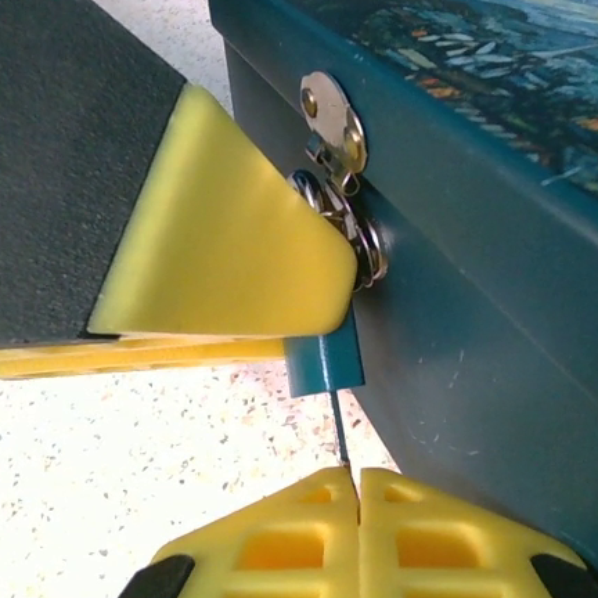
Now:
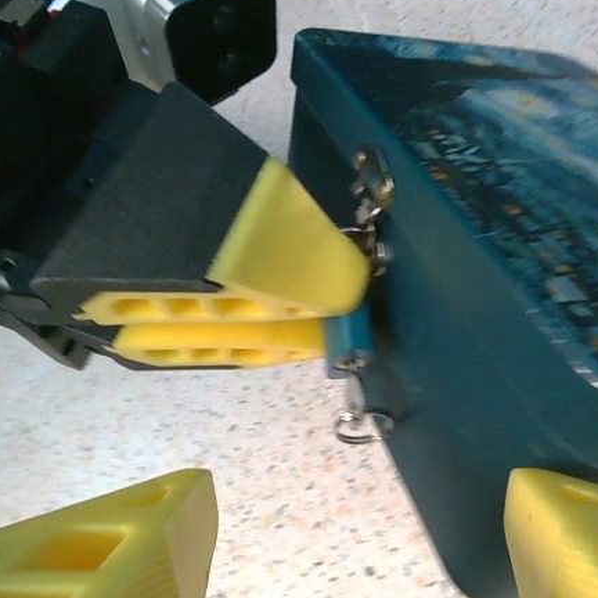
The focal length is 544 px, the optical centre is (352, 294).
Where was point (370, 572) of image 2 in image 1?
hidden
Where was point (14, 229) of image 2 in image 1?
out of view
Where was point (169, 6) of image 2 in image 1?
out of view
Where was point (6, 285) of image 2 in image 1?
out of view
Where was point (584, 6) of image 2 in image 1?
out of view
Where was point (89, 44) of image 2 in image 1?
out of view
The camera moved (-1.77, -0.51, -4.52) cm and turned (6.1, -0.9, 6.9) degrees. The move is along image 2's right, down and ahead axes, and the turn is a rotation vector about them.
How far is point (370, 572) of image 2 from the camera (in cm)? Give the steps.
Match in image 1: hidden, so can't triangulate
Depth ~ 21.0 cm
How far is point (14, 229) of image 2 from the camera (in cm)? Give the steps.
Match in image 1: out of view, so can't triangulate
Depth ~ 12.2 cm
